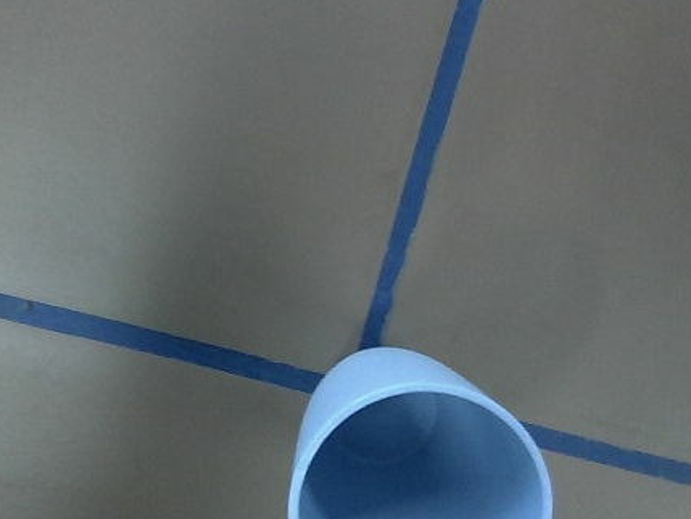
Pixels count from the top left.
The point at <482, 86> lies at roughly 30.7 cm from the camera.
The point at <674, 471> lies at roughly 33.3 cm from the camera.
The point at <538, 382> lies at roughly 32.3 cm from the camera.
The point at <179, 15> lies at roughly 29.3 cm from the camera.
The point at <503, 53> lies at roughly 30.7 cm from the camera.
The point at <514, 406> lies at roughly 32.3 cm from the camera.
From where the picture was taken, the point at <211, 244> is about 30.3 cm away.
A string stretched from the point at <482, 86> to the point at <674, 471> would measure 19.3 cm.
